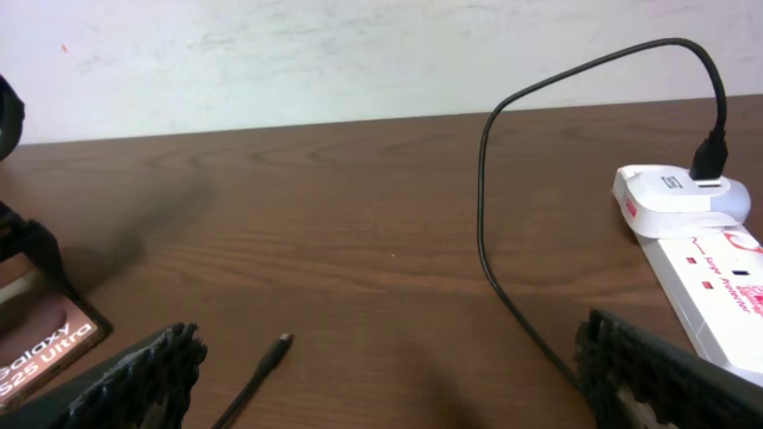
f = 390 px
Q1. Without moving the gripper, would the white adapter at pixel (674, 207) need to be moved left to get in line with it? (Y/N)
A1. Y

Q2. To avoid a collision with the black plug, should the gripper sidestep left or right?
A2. left

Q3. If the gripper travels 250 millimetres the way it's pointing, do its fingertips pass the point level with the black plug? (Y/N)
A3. Y

